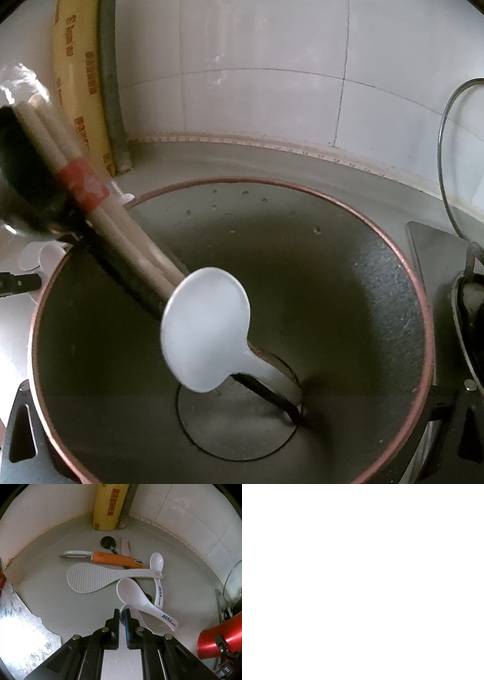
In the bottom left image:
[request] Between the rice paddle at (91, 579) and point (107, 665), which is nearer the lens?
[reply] point (107, 665)
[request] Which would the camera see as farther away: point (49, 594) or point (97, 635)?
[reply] point (49, 594)
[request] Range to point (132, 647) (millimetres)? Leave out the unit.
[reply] 64
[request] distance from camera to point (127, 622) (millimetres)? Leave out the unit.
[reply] 90
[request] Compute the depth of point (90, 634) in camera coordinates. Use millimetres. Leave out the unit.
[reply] 107
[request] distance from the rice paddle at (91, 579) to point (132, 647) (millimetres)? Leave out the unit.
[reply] 117
